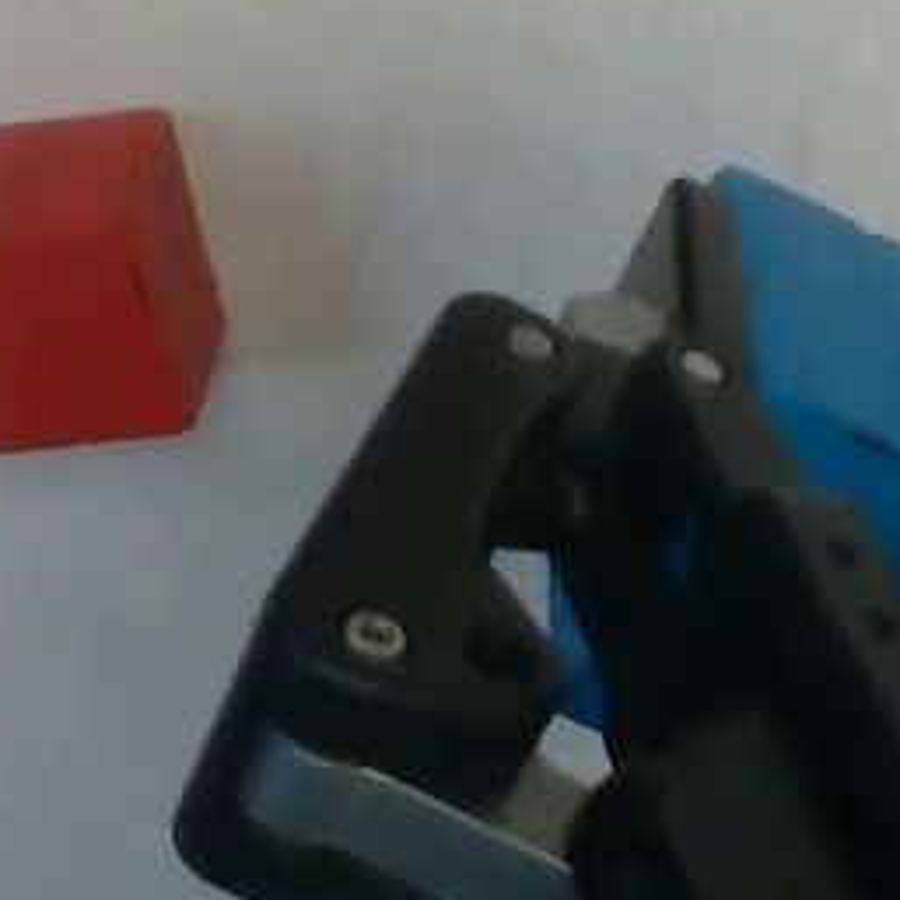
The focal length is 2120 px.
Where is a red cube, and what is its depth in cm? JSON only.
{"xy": [43, 250], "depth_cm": 40.1}
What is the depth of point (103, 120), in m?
0.43
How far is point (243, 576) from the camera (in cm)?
50.9
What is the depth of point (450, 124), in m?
0.44
